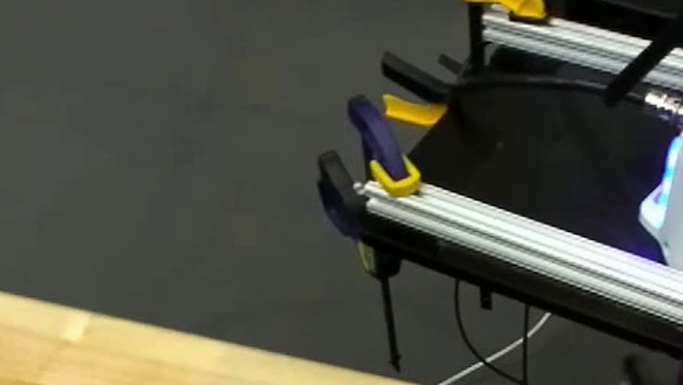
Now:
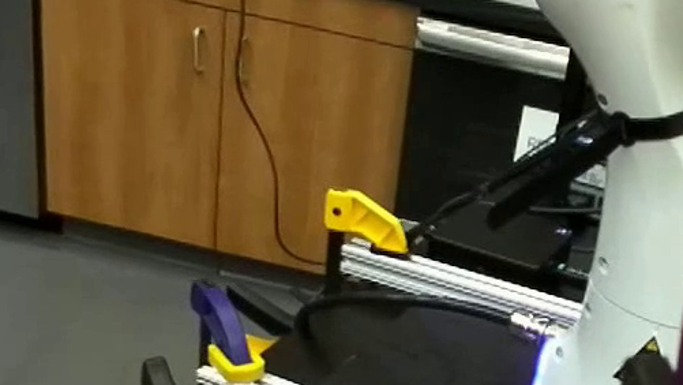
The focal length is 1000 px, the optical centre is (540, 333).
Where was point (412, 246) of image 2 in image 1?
[550, 8]
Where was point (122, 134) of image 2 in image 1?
out of view
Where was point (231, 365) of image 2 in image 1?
[391, 180]
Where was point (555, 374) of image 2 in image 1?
out of view
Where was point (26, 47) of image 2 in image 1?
out of view
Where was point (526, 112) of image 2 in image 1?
out of view
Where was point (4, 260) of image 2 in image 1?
out of view
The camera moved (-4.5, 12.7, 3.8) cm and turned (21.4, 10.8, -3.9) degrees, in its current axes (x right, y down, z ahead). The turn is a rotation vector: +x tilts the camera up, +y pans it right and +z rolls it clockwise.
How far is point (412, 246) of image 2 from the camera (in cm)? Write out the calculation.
Match in image 1: (550, 8)
Lens distortion: small
Corrected for the turn = (550, 8) rotated by (-21.4, -10.8, 3.9) degrees = (371, 386)
Parallax in y = 386 - 246 = 140 px
Pixels from centre = 386 - 333 = 53 px
Depth = (focal length × move down - pixels from centre × move ahead) / parallax = (1000 × 12.7 - 53 × 3.8) / 140 = (12700 - 201.4) / 140 = 12498.6 / 140 = 89.3 cm
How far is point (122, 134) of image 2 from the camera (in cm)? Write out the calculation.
Match in image 1: out of view, so can't triangulate
Estimated depth ≈ 253.1 cm
